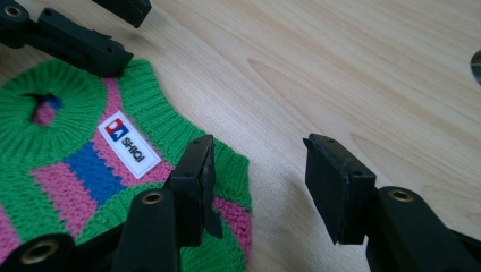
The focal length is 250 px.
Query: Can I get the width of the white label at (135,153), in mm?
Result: approximately 13 millimetres
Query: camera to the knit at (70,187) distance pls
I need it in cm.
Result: approximately 9.6 centimetres
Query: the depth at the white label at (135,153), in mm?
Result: approximately 105 millimetres
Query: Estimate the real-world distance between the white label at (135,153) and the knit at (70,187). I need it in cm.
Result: approximately 2.7 centimetres
